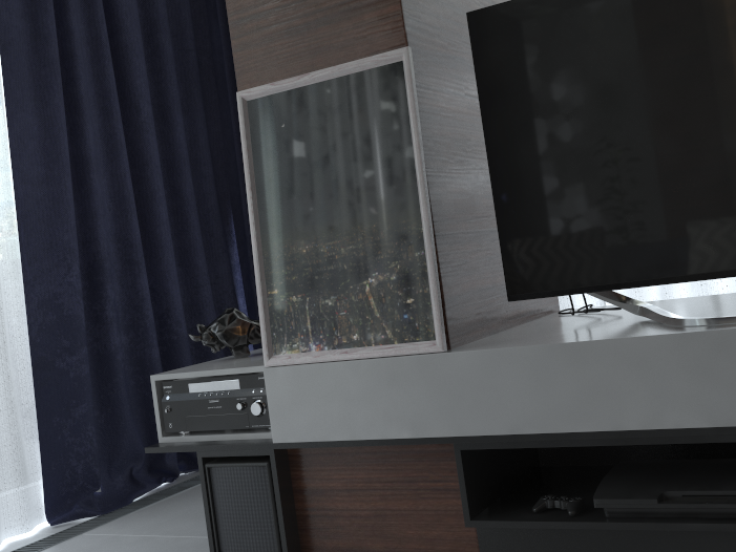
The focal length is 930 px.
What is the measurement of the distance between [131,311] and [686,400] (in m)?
2.33

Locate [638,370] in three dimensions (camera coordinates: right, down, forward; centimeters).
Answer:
(54, 19, 186)

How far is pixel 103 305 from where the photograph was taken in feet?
11.4

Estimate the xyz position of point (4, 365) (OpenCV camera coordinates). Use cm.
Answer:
(-119, 29, 309)

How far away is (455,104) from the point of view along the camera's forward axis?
2.32 metres

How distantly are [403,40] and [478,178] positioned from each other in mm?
443

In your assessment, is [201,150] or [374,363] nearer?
[374,363]

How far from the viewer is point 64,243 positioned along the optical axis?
3.30m

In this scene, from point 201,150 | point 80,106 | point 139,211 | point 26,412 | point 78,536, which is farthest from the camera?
point 201,150

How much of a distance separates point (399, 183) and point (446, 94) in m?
0.30

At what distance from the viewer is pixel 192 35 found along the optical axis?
4.04 m

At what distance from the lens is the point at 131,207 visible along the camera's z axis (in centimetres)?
357

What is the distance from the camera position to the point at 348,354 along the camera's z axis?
7.23 ft

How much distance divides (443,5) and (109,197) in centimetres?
174

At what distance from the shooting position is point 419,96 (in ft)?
7.03

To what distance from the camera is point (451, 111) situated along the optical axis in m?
2.29

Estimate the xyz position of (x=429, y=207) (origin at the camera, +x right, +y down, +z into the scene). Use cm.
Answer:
(14, -16, 210)

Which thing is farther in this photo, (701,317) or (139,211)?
(139,211)

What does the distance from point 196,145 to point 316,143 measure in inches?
74.9

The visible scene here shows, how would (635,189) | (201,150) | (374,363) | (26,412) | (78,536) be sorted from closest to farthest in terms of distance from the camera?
(635,189) < (374,363) < (78,536) < (26,412) < (201,150)

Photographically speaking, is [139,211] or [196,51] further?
[196,51]

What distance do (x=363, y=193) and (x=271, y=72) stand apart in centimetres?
41

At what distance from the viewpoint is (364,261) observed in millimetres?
2188
